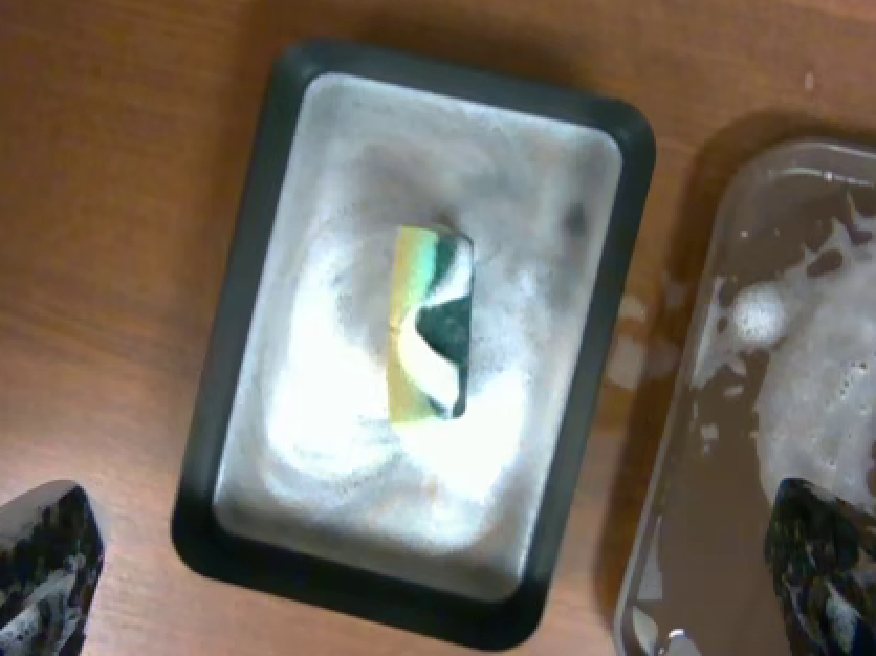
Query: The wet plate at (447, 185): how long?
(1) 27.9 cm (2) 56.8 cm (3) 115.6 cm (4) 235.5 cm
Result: 1
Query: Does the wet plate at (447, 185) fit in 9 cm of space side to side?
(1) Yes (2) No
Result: 2
